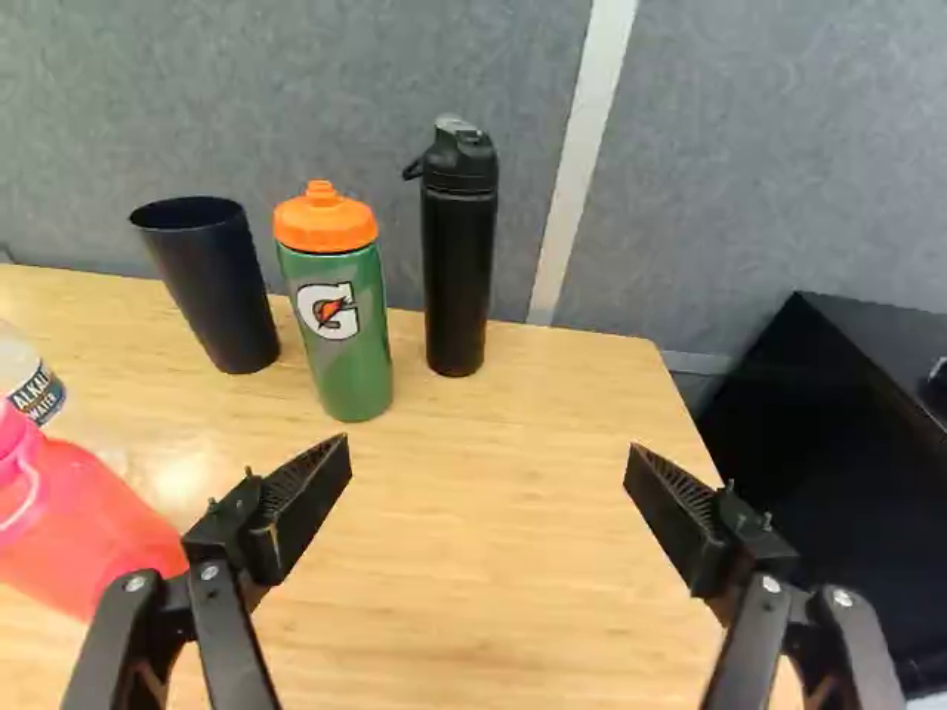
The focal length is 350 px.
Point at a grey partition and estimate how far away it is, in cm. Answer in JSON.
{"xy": [756, 164], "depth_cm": 40.7}
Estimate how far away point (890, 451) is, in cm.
34.1
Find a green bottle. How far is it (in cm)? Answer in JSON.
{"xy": [355, 373], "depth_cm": 32.4}
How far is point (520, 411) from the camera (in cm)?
40.5
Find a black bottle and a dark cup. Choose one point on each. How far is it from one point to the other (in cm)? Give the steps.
Black bottle: at (457, 265), depth ≈ 33.7 cm
Dark cup: at (227, 286), depth ≈ 33.4 cm
Gap across the image ≈ 22.0 cm
Depth gap = 33.7 - 33.4 = 0.3 cm
Straight-line distance = sqrt(gap across the image^2 + depth gap^2) = sqrt(22.0^2 + 0.3^2) = 22.0 cm
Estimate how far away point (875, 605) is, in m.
0.335
